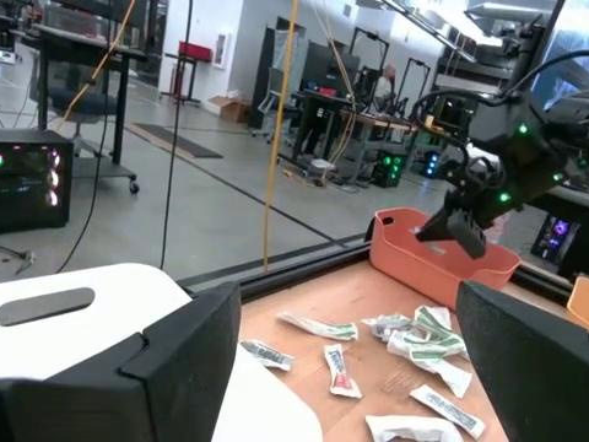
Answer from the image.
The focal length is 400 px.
From the camera's viewpoint, is the point at (104, 80) closer in than the point at (534, 50)? (yes/no)
No.
Is the point at (493, 210) or is the point at (180, 205) the farther one from the camera?
The point at (180, 205).
What's the depth to the point at (76, 53) in feet?
Approximately 7.3 feet.
Quick sanity check: the point at (355, 181) more than 35 feet out from the camera? (yes/no)
No.
What distance separates the point at (286, 235) from the camera in feet?
Approximately 8.9 feet.
